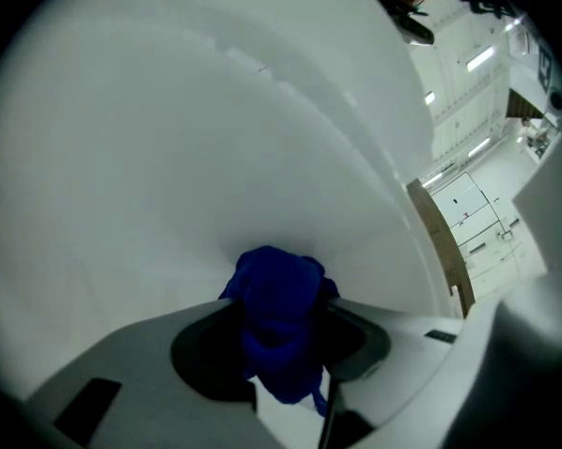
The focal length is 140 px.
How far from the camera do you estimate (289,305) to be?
0.226 ft

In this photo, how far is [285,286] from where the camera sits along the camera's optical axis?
72mm

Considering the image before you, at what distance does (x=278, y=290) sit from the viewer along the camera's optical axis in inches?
2.79

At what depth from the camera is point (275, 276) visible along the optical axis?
0.07m

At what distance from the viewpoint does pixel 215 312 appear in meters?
0.06

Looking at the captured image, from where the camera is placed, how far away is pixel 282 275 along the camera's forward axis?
0.242ft

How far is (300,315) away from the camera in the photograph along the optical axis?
6.9 centimetres

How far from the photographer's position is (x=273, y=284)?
0.235ft

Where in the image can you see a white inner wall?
(210,155)

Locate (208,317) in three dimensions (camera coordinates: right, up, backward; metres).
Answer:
(-0.032, -0.042, -0.053)

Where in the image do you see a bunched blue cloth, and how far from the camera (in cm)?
(278,309), 6.8 cm
